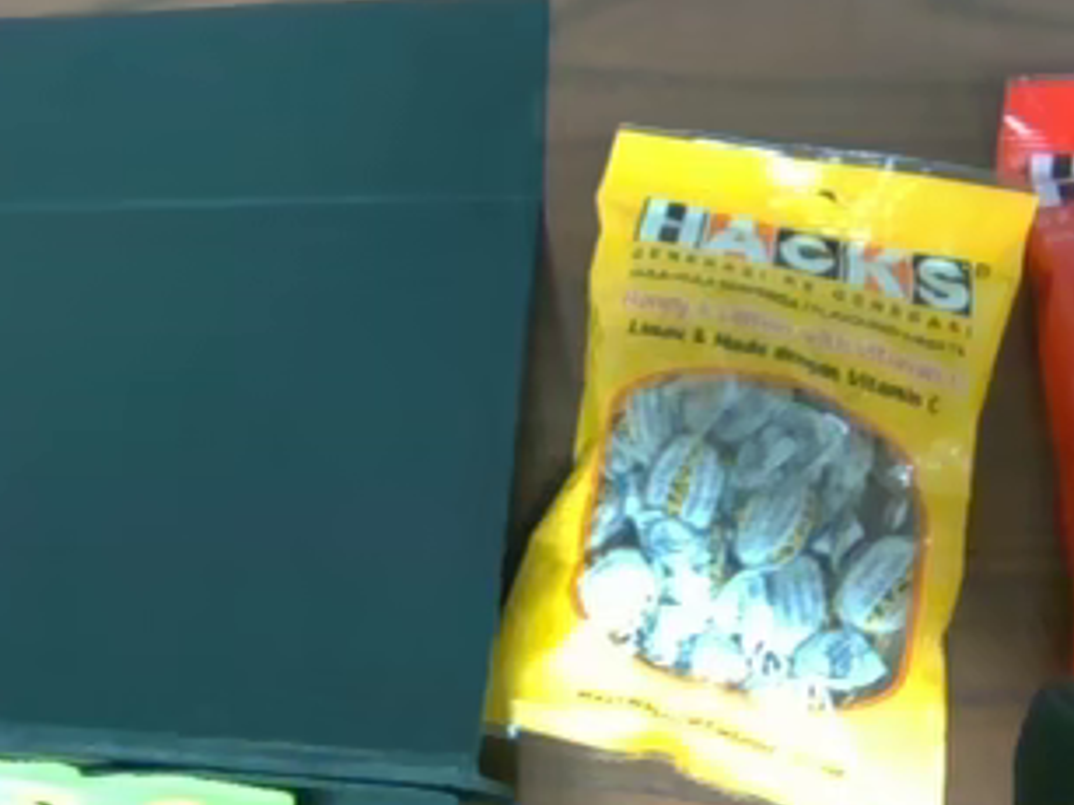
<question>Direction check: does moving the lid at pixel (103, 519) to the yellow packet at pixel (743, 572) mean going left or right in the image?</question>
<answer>Right.</answer>
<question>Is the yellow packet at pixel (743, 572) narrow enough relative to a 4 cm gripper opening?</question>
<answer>No.</answer>
